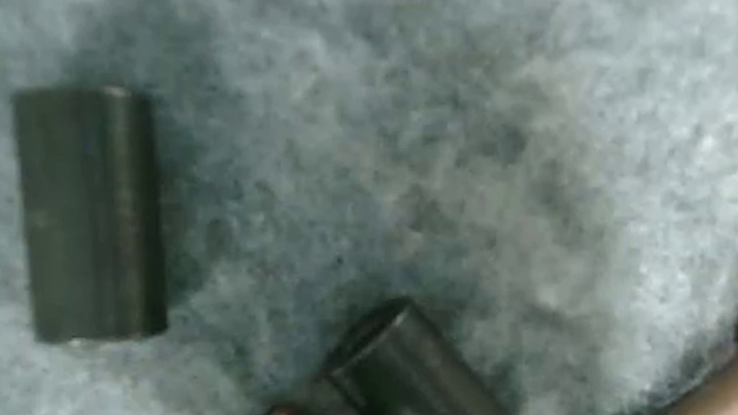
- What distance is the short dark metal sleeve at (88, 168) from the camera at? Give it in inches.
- Approx. 4.0 inches
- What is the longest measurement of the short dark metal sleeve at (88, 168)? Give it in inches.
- Approx. 1.3 inches
